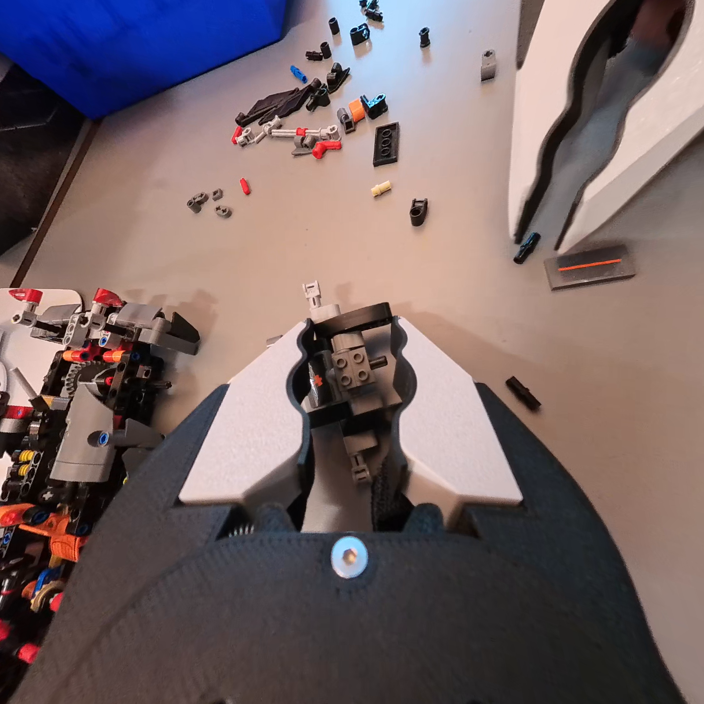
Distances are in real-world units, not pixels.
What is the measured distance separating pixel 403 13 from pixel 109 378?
35.0cm

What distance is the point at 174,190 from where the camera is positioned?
0.870ft

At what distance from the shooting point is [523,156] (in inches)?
4.92

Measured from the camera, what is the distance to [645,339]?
0.407 feet

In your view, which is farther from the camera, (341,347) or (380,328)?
(380,328)

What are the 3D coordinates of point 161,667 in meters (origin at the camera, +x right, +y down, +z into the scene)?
(-0.025, 0.041, 0.039)

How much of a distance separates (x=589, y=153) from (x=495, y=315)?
4.02 inches

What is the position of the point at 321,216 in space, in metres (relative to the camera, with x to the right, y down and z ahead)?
(-0.021, -0.093, 0.202)

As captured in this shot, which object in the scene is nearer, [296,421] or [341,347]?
[296,421]

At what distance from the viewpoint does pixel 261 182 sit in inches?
9.08

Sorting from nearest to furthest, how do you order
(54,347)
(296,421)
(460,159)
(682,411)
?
(296,421)
(682,411)
(460,159)
(54,347)

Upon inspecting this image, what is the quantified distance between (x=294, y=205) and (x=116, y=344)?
0.496ft

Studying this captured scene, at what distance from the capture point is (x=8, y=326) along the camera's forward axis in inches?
10.92

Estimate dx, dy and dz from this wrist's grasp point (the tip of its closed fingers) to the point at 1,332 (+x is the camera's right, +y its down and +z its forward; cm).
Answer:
(-32.2, -0.3, 11.9)

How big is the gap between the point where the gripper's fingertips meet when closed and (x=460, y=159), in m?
0.124

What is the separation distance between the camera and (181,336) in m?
0.189

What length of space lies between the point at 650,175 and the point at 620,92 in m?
0.101

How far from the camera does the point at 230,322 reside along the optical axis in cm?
19.9

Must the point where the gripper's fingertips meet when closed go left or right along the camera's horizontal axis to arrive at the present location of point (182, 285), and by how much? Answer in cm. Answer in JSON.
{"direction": "left", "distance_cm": 12.9}

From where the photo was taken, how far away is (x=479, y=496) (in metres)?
0.062

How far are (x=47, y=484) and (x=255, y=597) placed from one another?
0.190 meters

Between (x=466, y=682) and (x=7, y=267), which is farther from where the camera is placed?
(x=7, y=267)

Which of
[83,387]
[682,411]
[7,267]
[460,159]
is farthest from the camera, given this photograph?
[7,267]

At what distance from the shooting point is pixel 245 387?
91mm

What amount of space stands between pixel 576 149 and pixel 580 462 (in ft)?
0.524

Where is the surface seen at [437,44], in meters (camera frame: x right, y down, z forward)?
(0.062, -0.223, 0.214)

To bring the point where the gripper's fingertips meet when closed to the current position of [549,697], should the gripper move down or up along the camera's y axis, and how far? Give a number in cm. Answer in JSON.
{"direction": "down", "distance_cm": 5.8}
